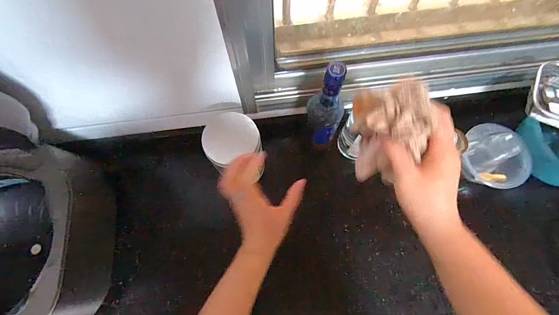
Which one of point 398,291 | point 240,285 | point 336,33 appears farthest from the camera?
point 336,33

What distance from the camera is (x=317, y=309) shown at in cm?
56.6

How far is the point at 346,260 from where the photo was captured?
572 millimetres

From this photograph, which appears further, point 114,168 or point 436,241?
point 114,168

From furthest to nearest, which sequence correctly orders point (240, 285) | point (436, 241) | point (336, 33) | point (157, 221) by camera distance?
point (157, 221) > point (336, 33) > point (240, 285) > point (436, 241)

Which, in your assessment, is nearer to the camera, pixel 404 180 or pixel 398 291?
pixel 404 180

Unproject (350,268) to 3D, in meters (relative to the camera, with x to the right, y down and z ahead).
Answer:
(0.148, 0.233, 0.568)

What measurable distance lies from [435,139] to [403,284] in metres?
0.378

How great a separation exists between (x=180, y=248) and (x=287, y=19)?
0.615 m

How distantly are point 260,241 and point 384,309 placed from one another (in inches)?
12.54

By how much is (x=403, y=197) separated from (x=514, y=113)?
523 mm

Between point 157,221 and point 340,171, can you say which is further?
point 157,221

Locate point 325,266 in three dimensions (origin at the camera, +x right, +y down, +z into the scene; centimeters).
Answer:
(9.8, 23.5, 58.3)

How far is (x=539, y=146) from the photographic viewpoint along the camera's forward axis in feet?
1.807

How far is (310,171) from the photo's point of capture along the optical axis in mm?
610

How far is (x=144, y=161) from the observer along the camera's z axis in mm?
656

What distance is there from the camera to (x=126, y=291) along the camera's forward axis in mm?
566

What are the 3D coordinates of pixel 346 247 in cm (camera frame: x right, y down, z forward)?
(14.4, 19.1, 57.6)

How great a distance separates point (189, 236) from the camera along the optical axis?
2.384 feet

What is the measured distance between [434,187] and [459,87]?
1.431 feet

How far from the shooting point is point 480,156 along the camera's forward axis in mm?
597

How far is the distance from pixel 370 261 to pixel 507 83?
0.481m

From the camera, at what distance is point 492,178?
54.4 cm
